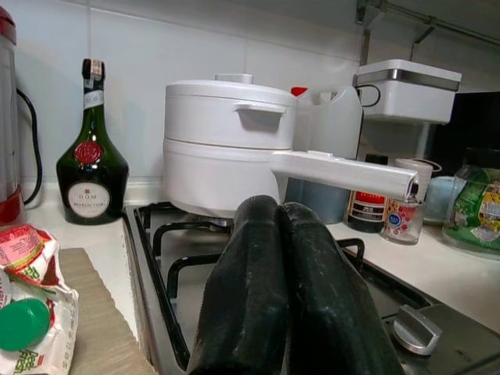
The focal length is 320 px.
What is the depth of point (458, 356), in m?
0.236
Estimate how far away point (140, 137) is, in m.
0.554
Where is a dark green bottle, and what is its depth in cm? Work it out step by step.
Location: (93, 169)
Edges: (92, 58), (92, 224)
Size in pixels = 224 − 58 = 166 px
Real size ≈ 23.1 cm
Depth = focal length × real size / size in pixels = 320 × 23.1 / 166 = 44.5 cm
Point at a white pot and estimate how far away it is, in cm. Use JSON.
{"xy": [227, 149], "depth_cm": 37.6}
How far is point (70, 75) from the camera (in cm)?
49.7
